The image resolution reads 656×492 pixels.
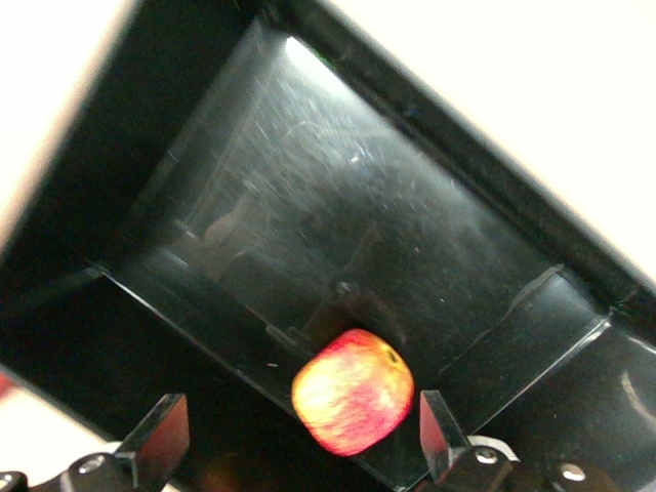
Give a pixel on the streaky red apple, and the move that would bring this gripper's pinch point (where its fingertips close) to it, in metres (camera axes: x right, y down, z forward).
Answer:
(353, 391), offset (0.024, 0.024, 0.079)

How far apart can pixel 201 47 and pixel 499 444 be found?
0.32 metres

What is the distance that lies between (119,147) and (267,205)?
9.4 cm

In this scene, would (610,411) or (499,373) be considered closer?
(610,411)

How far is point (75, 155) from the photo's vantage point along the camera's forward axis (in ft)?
0.63

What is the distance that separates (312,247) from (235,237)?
55 millimetres

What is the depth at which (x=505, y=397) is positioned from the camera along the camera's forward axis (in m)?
0.29

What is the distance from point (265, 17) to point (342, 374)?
22.2cm

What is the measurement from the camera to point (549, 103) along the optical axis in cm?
23.5

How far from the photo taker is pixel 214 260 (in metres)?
0.29

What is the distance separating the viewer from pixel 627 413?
0.784ft

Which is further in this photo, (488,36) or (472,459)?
(488,36)

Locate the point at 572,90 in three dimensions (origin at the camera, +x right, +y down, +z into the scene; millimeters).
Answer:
(142, -94, 232)

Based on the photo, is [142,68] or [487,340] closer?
[142,68]

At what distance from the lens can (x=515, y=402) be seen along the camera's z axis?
0.953ft

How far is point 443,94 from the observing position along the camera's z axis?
0.24 metres

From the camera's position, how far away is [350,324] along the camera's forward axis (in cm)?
28.8

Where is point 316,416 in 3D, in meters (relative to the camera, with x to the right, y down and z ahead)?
(-0.009, 0.104, 0.248)
